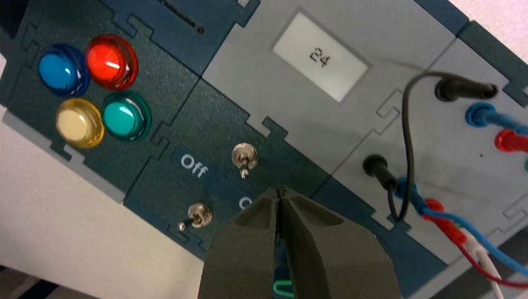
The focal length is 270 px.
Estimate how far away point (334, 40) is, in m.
0.146
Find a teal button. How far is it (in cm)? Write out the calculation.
Position in the image: (125, 108)
Opposite edges: (103, 116), (150, 116)
Apparent size = 150 - 103 = 47 px
Actual size: about 2.8 cm
Depth = focal length * actual size / apparent size = 270 * 2.8 / 47 = 16.1 cm
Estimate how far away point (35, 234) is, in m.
0.320
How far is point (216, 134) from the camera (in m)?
0.168
